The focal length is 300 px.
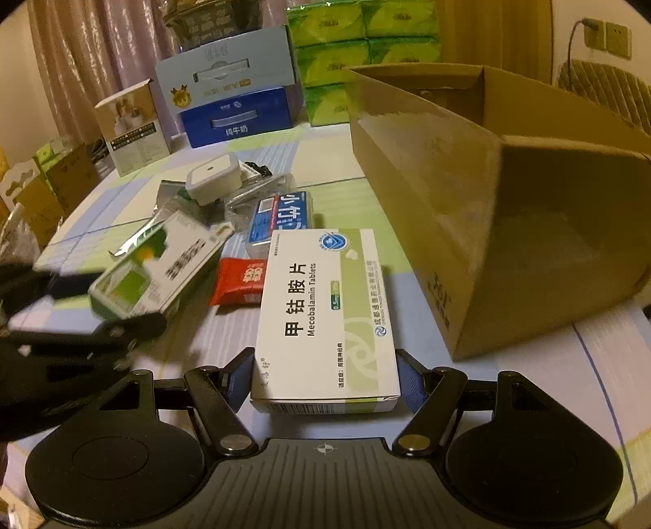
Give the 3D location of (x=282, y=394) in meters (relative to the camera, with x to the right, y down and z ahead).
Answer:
(-0.018, 0.047, 0.120)

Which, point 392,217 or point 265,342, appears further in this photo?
point 392,217

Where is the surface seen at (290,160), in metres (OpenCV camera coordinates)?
(-0.050, -0.176, 0.420)

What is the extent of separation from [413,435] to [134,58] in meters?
1.849

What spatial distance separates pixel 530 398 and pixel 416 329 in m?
0.122

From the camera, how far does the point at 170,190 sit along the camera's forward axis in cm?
33.4

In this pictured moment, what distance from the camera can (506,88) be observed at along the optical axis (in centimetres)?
28.2

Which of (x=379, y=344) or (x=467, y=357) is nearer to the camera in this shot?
(x=379, y=344)

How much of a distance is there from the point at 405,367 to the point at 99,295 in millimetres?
183

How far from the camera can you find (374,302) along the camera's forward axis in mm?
149

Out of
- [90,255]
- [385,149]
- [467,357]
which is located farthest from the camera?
[90,255]

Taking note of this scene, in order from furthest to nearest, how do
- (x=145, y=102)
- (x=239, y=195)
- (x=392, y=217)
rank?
(x=145, y=102), (x=239, y=195), (x=392, y=217)

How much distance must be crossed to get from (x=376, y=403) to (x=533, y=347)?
0.398 ft

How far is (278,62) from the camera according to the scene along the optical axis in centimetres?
44.8

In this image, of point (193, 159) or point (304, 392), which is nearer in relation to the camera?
point (304, 392)

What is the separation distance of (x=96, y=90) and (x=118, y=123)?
4.228ft

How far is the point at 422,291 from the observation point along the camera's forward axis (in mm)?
208

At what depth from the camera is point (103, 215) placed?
0.421 metres

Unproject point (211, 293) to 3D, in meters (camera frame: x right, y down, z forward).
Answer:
(-0.094, 0.010, 0.240)

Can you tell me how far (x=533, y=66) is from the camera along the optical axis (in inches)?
21.96

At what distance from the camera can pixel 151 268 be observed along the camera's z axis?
19.4 cm

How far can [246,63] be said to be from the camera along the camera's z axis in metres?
0.444

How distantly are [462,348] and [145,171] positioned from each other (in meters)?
0.649
